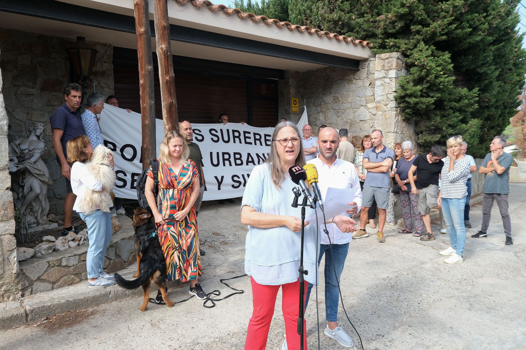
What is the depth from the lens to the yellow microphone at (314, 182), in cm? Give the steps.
Opposite edges: (309, 163), (321, 209)
Actual size across the view ~ 28.8 cm
Size in the image = sqrt((321 - 309)**2 + (209 - 163)**2) = 48 px
Focal length ~ 370 px
Distance = focal length * actual size / size in the image = 370 * 28.8 / 48 = 222.0 cm
